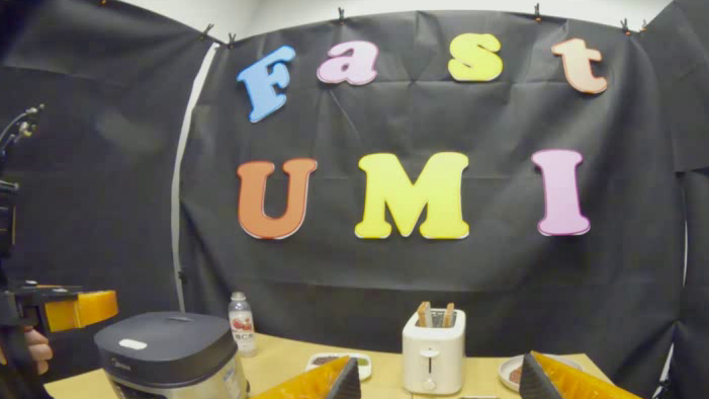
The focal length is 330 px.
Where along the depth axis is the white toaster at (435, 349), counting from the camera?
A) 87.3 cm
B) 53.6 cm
B)
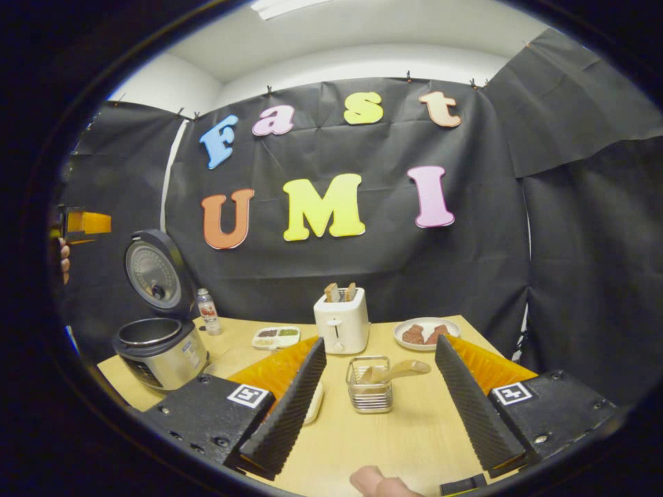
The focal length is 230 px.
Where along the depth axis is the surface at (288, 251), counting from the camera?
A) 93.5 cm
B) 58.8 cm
A)
